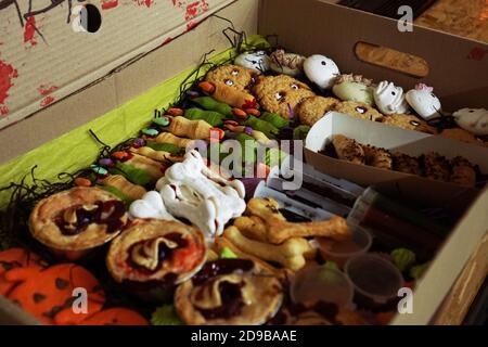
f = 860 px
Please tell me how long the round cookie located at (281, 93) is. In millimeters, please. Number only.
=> 63
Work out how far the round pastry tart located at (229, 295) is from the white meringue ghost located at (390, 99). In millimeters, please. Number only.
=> 328
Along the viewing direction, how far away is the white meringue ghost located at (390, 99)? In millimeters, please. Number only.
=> 867
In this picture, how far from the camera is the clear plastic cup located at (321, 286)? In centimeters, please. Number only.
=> 65.8
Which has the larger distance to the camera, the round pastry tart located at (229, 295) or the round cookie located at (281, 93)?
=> round cookie
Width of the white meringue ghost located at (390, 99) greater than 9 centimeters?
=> no
